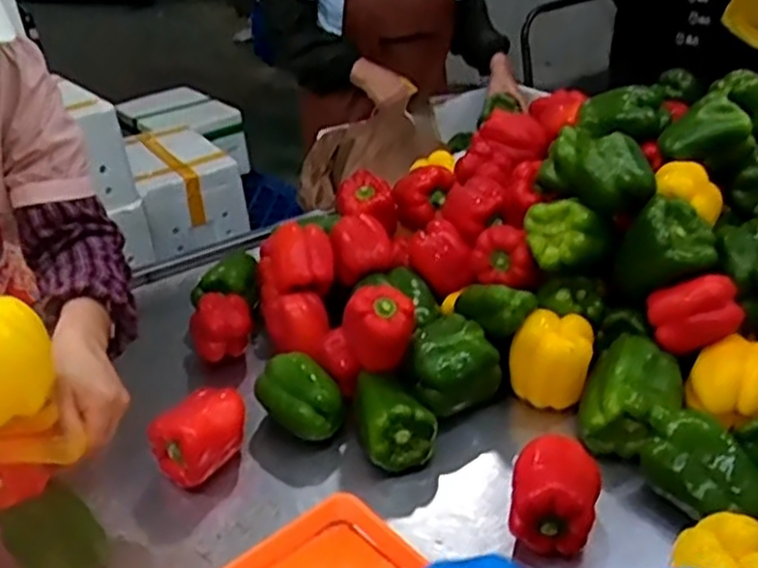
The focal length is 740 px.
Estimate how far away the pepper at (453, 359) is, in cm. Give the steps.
Edge pixels: (434, 320), (472, 406)
Real span ≈ 10.9 cm
Span in pixels = sqrt((472 - 434)^2 + (406 - 320)^2) = 94 px
Depth = focal length * real span / span in pixels = 740 * 10.9 / 94 = 85.8 cm
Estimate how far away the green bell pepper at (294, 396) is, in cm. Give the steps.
Edge pixels: (266, 362), (337, 431)
Real span ≈ 11.3 cm
Span in pixels = sqrt((337 - 266)^2 + (431 - 362)^2) = 99 px
Depth = focal length * real span / span in pixels = 740 * 11.3 / 99 = 84.5 cm
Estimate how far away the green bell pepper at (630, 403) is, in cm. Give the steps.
Edge pixels: (673, 356), (586, 446)
Real span ≈ 13.3 cm
Span in pixels = sqrt((673 - 586)^2 + (446 - 356)^2) = 125 px
Depth = focal length * real span / span in pixels = 740 * 13.3 / 125 = 78.7 cm
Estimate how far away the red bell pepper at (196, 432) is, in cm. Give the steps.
Edge pixels: (158, 464), (244, 404)
Real span ≈ 11.5 cm
Span in pixels = sqrt((244 - 158)^2 + (464 - 404)^2) = 105 px
Depth = focal length * real span / span in pixels = 740 * 11.5 / 105 = 81.0 cm
